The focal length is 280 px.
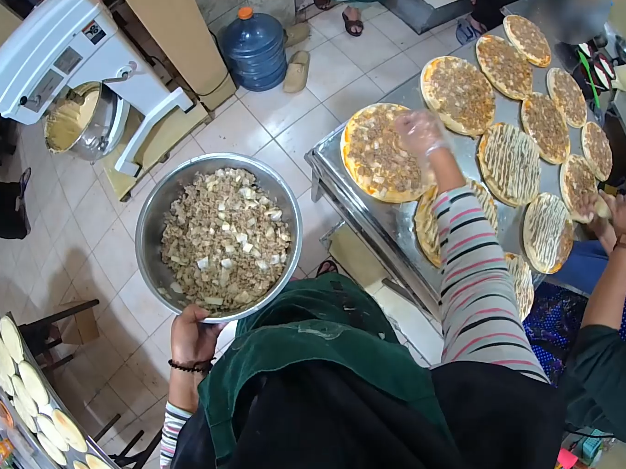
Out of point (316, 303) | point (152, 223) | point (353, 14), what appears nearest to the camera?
point (152, 223)

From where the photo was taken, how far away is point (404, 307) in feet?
4.106

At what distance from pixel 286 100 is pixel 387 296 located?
1051 millimetres

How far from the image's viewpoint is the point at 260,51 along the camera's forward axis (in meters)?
0.999

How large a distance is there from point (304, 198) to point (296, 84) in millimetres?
558

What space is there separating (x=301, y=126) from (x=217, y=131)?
0.413 m

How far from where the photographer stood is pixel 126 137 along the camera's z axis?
1131mm

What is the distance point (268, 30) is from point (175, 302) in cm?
106.5

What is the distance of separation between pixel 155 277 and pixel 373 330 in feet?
1.184

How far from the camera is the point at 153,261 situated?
1.334ft

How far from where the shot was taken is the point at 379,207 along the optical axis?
2.226 feet

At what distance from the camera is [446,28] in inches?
48.00

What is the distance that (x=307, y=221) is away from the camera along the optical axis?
1278 millimetres

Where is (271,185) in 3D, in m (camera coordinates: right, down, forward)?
(-0.068, -0.080, 0.456)

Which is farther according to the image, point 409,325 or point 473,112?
point 409,325

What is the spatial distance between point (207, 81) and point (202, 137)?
342 mm

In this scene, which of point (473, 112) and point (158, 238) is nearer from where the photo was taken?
point (158, 238)

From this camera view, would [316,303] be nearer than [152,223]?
No

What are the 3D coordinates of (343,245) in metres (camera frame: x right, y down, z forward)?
(0.135, 0.052, 1.270)

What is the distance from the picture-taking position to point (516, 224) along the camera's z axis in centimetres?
54.7

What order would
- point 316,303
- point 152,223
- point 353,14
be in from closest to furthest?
point 152,223
point 316,303
point 353,14

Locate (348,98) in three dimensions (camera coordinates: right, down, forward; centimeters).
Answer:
(16.2, -65.8, 125.1)

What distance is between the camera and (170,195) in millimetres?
453
